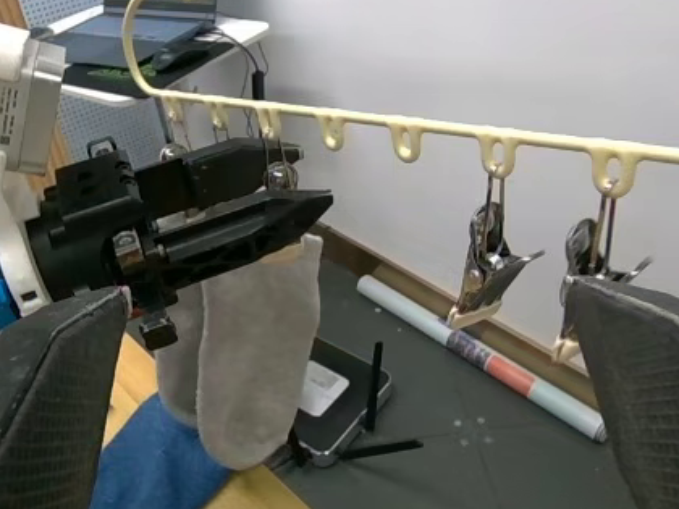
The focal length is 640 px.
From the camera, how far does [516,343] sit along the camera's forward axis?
1.21 m

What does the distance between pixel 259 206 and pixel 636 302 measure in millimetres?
163

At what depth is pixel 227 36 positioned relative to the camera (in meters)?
1.14

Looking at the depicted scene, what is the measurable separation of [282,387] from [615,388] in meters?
0.31

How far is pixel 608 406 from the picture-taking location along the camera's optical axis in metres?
0.10

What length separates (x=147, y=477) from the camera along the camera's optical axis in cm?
38.3

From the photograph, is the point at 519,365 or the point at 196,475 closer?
the point at 196,475

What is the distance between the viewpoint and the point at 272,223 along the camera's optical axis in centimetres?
23.1

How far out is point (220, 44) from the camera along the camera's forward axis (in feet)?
3.64

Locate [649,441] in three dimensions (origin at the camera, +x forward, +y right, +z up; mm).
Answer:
(87, 41, -25)

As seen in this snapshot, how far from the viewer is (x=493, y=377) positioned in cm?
118.6

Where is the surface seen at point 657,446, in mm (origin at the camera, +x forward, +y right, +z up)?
(84, 41, -25)

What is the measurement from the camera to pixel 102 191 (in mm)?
213

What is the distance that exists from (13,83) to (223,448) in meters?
0.26

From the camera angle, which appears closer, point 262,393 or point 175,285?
point 175,285

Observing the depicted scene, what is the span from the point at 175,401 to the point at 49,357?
1.125ft

